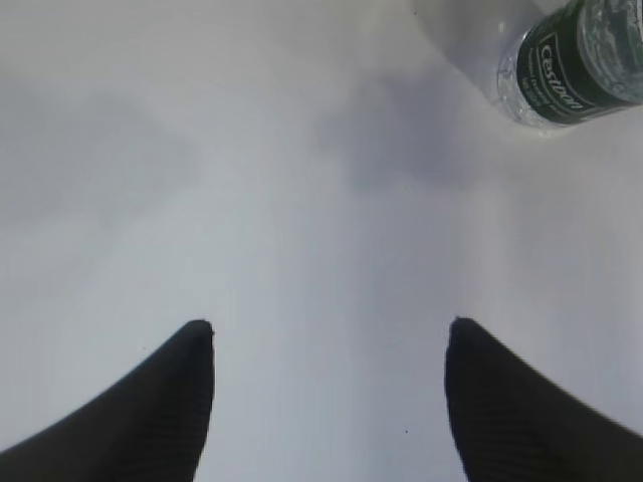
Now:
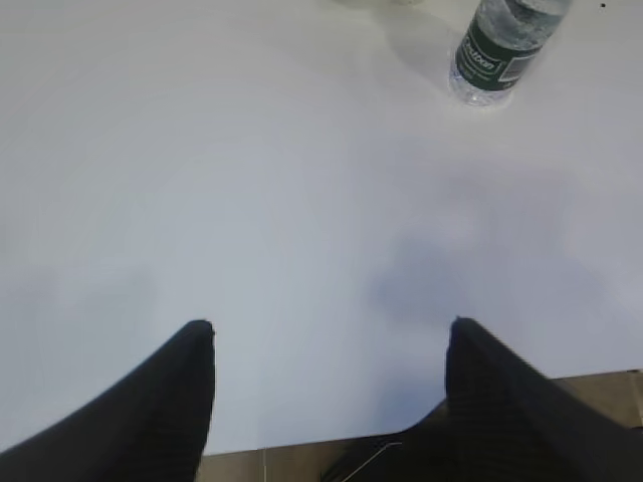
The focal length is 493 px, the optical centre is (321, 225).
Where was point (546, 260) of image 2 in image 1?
[582, 365]
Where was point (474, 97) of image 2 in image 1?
[531, 123]
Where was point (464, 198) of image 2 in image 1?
[490, 274]
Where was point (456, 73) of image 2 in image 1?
[512, 83]
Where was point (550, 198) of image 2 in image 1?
[605, 277]
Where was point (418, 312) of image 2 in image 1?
[408, 435]
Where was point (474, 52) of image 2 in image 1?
[556, 80]
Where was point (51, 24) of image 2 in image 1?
out of view
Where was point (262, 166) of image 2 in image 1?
[202, 217]
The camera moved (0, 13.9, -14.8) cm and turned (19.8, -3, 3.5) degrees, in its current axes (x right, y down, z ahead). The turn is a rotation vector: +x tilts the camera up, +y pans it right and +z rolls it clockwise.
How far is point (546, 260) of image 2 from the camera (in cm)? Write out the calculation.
Same point in image 1: (582, 365)
Lens distortion: small
Without the rotation = (582, 365) rotated by (-19.8, 3, -3.5) degrees = (683, 565)
Disparity in y = 565 - 260 = 305 px
Pixels from centre = 565 - 225 = 340 px
Depth = (focal length * move down - pixels from centre * move ahead) / disparity = (493 * 13.9 - 340 * (-14.8)) / 305 = (6852.7 - (-5032)) / 305 = 11884.7 / 305 = 39.0 cm
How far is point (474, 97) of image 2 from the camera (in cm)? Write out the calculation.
Same point in image 1: (531, 123)
Lens distortion: small
Without the rotation = (531, 123) rotated by (-19.8, 3, -3.5) degrees = (557, 281)
Disparity in y = 281 - 97 = 184 px
Pixels from centre = 281 - 225 = 56 px
Depth = (focal length * move down - pixels from centre * move ahead) / disparity = (493 * 13.9 - 56 * (-14.8)) / 184 = (6852.7 - (-828.8)) / 184 = 7681.5 / 184 = 41.7 cm
